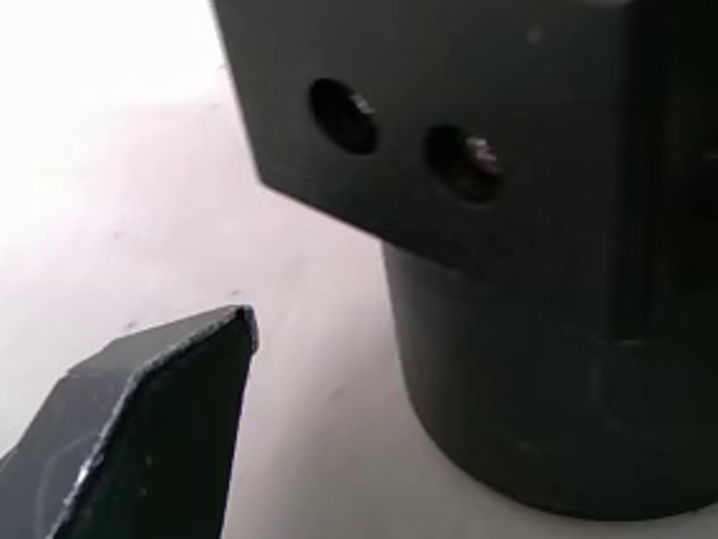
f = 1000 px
how far is pixel (364, 457) from pixel (447, 265) in real life
approx 46 millimeters
Between pixel (364, 457) and pixel (447, 265), what's closest to the camera?
Pixel (447, 265) is closest.
Please report the distance between the lens and pixel (626, 232).
It's about 60 millimeters away.
Ranking pixel (615, 429) and pixel (550, 175) by distance from the camera, which comes out farther?
Pixel (615, 429), I'd say.
From the camera, how far is pixel (348, 142)?
About 70 millimeters from the camera.
Compute the depth of pixel (661, 306) in camera coordinates.
Somewhere near 66 millimeters.
Could you tell me how far apart pixel (550, 175) and pixel (661, 306) really are?
The distance is about 13 millimeters.
